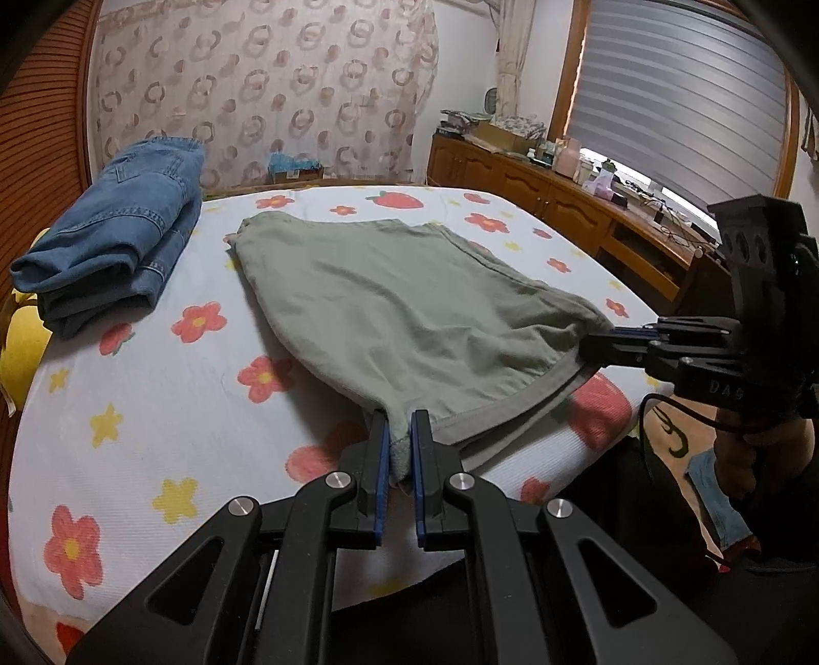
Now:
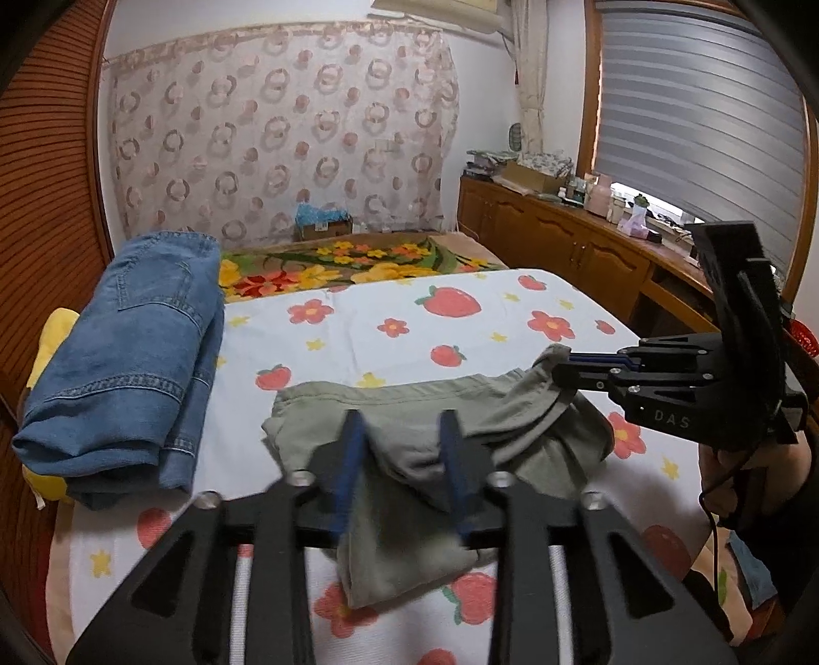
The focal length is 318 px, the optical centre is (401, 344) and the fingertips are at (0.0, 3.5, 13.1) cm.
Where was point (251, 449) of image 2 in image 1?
[215, 276]
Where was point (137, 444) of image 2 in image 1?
[123, 249]
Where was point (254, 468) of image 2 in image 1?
[213, 287]
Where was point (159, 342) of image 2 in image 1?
[153, 192]
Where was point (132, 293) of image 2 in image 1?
[129, 173]
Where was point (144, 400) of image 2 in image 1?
[135, 222]
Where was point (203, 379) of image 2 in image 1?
[180, 233]
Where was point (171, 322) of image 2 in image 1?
[163, 182]
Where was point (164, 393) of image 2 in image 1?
[151, 221]
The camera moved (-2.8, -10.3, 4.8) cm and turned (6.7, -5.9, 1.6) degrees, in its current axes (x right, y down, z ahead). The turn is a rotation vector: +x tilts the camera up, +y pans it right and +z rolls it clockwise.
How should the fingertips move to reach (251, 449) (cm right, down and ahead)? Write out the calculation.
Same point in image 1: (215, 276)
Lens distortion: too large to triangulate
Depth ≈ 20.6 cm
Right of the camera ≈ -11.1 cm
Down from the camera ≈ 7.7 cm
Offset = (right, down, depth) − fingertips = (-11.1, 7.7, 20.6) − (0.0, 3.5, 13.1) = (-11.1, 4.2, 7.5) cm
Between the fingers? no
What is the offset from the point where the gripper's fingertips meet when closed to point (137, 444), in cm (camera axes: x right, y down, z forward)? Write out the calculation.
Same point in image 1: (123, 249)
Lens distortion: too large to triangulate
Depth ≈ 13.3 cm
Right of the camera ≈ -15.8 cm
Down from the camera ≈ 6.0 cm
Offset = (right, down, depth) − fingertips = (-15.8, 6.0, 13.3) − (0.0, 3.5, 13.1) = (-15.8, 2.5, 0.2) cm
Between the fingers? no
